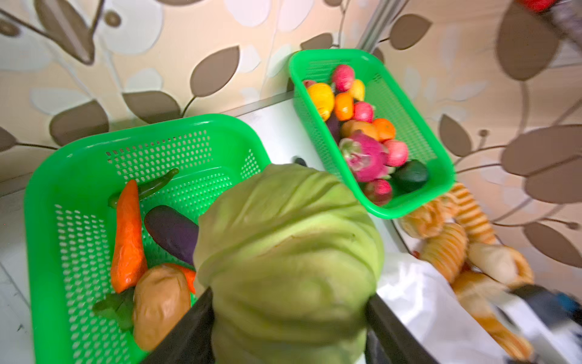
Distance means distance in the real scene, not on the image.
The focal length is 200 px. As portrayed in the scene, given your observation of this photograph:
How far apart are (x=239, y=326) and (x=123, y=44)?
35.0 cm

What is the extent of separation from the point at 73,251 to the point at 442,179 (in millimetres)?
591

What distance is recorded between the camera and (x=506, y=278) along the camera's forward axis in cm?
38.0

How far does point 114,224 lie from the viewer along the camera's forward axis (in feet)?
0.972

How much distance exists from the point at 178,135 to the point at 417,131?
0.483 m

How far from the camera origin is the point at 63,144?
1.028ft

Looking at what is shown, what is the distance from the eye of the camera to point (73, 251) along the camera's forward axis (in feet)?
0.751

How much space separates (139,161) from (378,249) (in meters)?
0.335

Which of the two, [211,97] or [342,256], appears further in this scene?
[211,97]

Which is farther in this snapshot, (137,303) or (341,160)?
(341,160)

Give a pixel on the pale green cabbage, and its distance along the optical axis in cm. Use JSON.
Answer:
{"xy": [289, 240], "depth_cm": 7.7}

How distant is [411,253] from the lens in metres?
0.410

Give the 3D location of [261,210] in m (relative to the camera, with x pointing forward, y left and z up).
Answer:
(0.082, 0.012, -0.011)

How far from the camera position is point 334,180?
9.5 cm

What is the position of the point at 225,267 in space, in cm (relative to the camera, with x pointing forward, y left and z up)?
(7.6, 2.4, -3.0)

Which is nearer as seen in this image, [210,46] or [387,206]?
[210,46]

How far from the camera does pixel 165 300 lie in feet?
0.775

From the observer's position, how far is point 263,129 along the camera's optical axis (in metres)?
0.448
